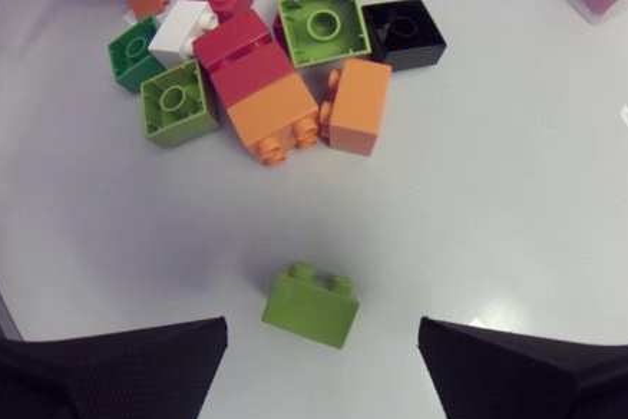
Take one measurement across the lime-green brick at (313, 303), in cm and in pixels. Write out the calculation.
True size ≈ 3.2 cm
Edges: (271, 288), (354, 318)
Apparent size = √((354 − 271)² + (318 − 288)²) = 88 px
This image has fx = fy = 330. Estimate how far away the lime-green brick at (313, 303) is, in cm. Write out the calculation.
Depth = focal length × true size ÷ apparent size = 330 × 3.2 ÷ 88 = 12.0 cm
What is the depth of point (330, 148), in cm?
14.6
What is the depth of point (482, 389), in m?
0.071
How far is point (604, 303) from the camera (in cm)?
14.3
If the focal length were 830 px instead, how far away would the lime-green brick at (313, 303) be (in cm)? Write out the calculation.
Depth = focal length × true size ÷ apparent size = 830 × 3.2 ÷ 88 = 30.2 cm
